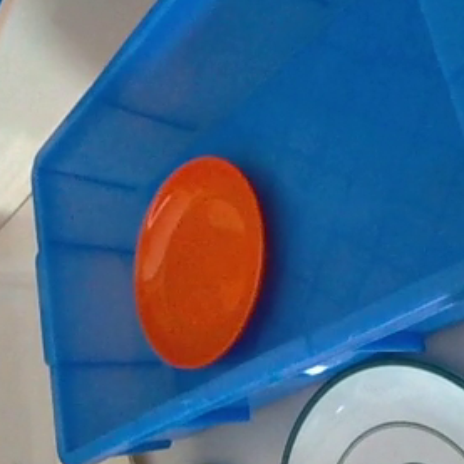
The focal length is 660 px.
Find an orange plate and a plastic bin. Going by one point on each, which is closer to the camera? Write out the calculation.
Orange plate: pixel (198, 267), depth ~ 48.4 cm
Plastic bin: pixel (329, 49), depth ~ 41.6 cm
Comparison: 41.6 < 48.4
Answer: plastic bin
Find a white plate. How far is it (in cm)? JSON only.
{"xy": [396, 439], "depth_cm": 35.9}
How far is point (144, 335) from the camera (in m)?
0.510
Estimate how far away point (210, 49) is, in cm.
41.9
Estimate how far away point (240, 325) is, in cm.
42.7
